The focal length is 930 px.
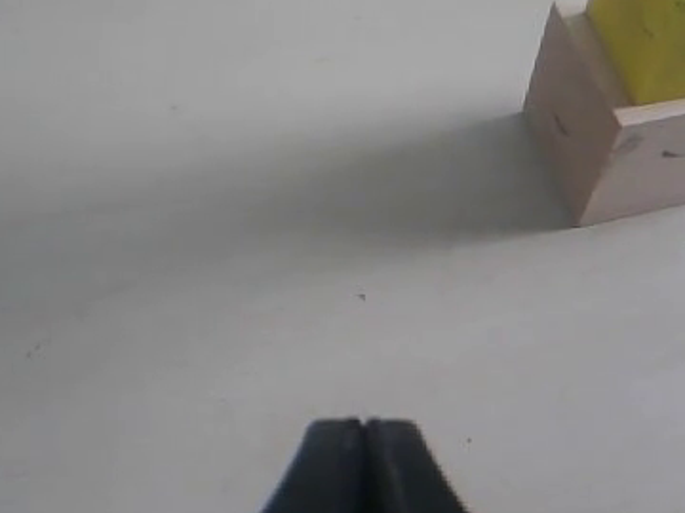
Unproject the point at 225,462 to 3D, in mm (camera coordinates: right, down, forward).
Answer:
(-49, 87, 397)

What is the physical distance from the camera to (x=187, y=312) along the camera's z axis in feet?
1.43

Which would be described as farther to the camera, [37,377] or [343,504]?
[37,377]

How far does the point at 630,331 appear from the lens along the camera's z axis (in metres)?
0.43

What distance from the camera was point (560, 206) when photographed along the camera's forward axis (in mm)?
470

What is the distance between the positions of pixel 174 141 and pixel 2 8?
142mm

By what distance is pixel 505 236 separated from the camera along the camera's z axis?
0.46 metres

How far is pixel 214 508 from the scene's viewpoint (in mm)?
387

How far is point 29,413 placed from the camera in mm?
408

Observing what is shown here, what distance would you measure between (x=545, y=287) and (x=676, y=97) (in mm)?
105

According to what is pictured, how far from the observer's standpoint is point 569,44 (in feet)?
1.41

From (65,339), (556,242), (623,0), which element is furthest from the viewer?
(556,242)

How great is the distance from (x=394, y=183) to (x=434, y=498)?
386mm

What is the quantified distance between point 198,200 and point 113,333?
0.266 ft

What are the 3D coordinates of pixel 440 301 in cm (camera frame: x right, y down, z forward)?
(4.6, 2.1, 43.9)

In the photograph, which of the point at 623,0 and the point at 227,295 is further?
the point at 227,295

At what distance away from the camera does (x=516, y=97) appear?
1.668 feet

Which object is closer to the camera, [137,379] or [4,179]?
[137,379]

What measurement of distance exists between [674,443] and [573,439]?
0.04m

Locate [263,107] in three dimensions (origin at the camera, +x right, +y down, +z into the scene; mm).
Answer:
(-42, -80, 502)

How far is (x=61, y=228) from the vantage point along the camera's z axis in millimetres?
459

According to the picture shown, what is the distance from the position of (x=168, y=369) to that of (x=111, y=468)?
0.05 metres

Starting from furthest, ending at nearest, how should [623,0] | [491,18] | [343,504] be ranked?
[491,18] > [623,0] > [343,504]
